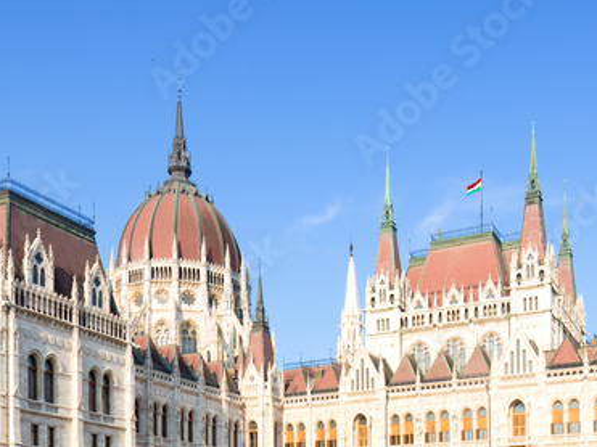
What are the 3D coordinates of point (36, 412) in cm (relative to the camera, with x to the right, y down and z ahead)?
(-1679, 1218, 6461)

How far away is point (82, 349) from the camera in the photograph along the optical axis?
69.0 metres

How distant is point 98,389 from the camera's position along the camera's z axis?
230 ft

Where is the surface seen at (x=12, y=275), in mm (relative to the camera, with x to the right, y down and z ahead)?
(-17788, 3365, 63677)

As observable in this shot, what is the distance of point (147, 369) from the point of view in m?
77.1

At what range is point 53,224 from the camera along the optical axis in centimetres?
7400

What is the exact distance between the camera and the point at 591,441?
7609 centimetres

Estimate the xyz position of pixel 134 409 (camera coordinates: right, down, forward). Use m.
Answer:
(-12.17, 13.85, 74.56)

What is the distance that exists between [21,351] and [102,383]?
850cm

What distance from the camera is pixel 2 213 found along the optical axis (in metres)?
68.9

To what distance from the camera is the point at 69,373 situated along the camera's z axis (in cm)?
6728

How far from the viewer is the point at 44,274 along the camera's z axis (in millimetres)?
67336

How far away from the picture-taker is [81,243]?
76.7 metres
